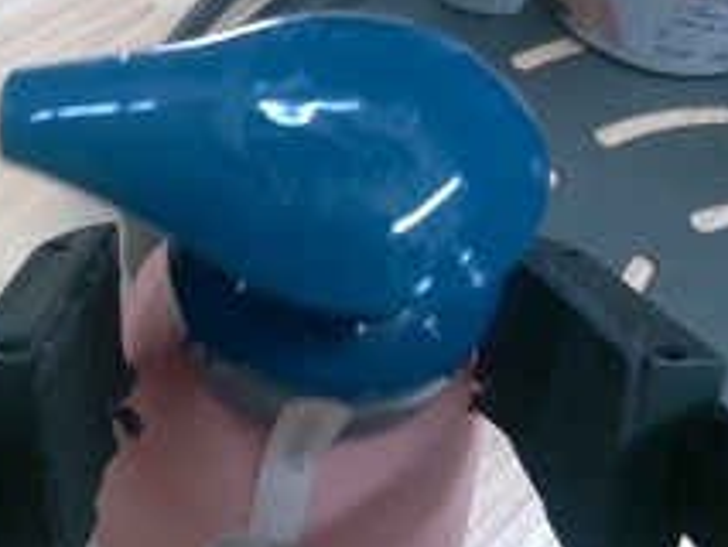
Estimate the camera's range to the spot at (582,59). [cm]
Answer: about 28.4 centimetres
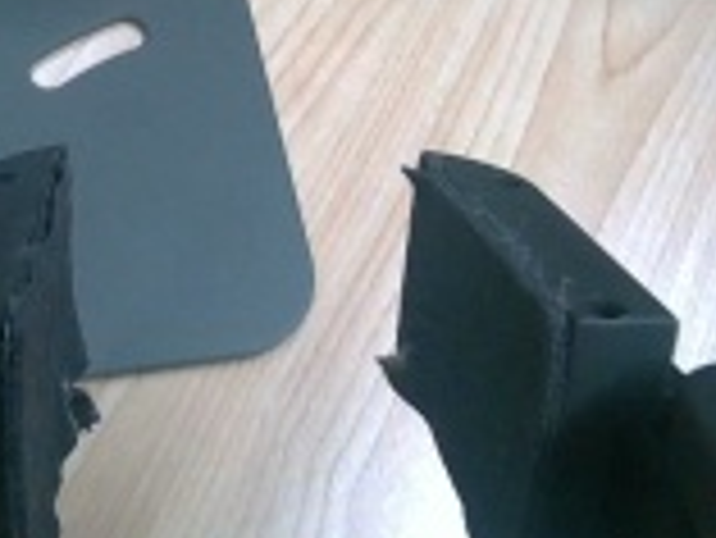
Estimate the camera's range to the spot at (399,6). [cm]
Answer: about 21.5 centimetres
